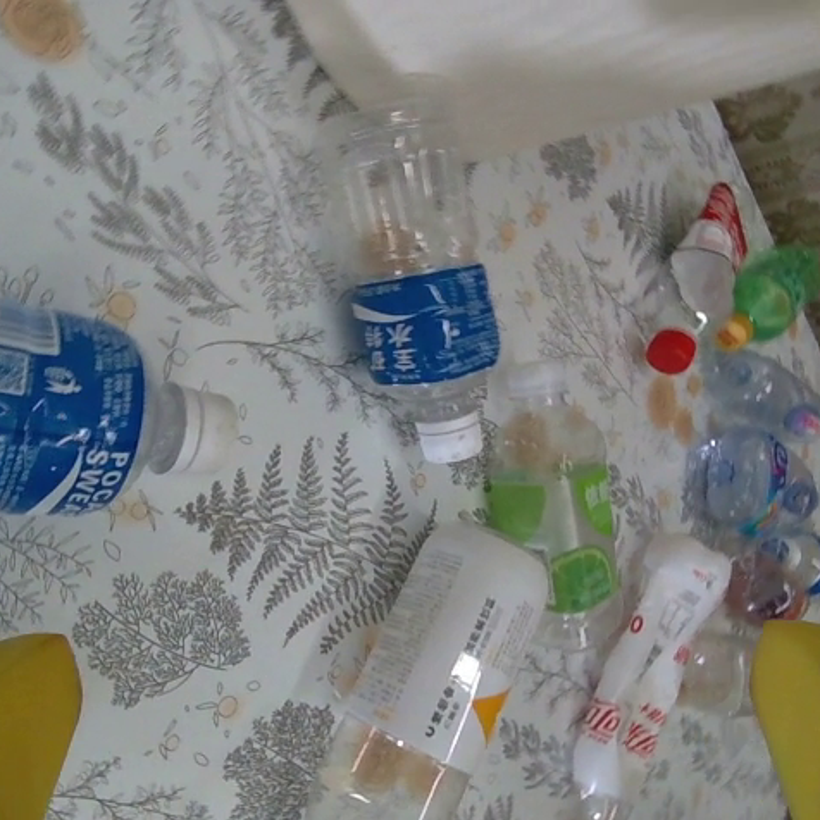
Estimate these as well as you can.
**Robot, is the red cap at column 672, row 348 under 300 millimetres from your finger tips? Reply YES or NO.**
NO

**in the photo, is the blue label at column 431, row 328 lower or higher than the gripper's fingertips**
higher

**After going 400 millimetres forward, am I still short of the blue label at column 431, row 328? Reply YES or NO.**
NO

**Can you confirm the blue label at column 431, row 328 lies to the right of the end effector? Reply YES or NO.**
YES

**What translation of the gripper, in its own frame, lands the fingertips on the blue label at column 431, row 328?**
right 12 millimetres, down 21 millimetres and forward 206 millimetres

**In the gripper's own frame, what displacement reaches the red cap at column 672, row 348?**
right 192 millimetres, down 93 millimetres and forward 378 millimetres

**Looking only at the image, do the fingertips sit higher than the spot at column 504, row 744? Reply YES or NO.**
YES

